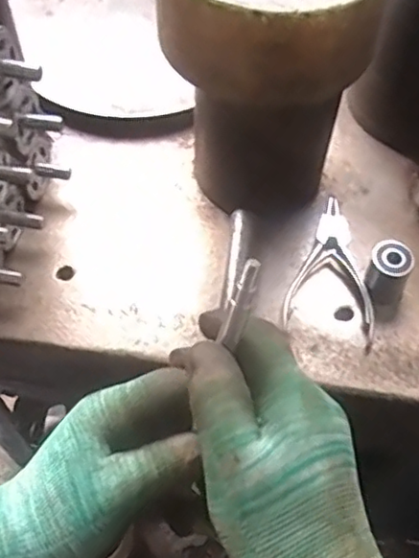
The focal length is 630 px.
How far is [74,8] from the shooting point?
25.51 inches

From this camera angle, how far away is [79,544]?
0.32 meters

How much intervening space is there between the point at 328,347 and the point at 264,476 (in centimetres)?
22.5

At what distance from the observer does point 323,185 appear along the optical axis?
0.56 m

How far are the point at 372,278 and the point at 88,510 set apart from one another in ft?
0.93

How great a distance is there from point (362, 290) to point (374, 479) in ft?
0.59

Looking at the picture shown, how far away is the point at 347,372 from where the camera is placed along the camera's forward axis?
1.538 ft

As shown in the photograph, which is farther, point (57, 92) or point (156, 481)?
point (57, 92)

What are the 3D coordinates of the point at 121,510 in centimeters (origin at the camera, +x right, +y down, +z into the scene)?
(-4.5, 11.9, 32.2)

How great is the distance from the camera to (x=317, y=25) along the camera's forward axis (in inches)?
13.87

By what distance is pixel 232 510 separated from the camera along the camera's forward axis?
0.27 meters

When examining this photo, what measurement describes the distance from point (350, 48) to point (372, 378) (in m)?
0.23

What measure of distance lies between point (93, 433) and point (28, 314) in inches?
7.29

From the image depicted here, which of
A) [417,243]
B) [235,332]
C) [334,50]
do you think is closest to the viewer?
[235,332]

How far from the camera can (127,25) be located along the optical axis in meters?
0.64

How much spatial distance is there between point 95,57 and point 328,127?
0.25 m

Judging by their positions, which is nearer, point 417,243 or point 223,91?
point 223,91

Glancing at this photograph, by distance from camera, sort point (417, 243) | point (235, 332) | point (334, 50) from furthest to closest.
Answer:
point (417, 243), point (334, 50), point (235, 332)

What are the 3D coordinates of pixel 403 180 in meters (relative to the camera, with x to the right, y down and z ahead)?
(0.175, -0.089, 0.569)

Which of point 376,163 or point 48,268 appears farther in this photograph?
point 376,163

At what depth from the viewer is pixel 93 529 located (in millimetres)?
317

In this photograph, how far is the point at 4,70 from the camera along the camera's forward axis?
43.8 centimetres

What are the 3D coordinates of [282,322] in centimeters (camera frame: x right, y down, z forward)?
(5.7, 3.4, 48.8)
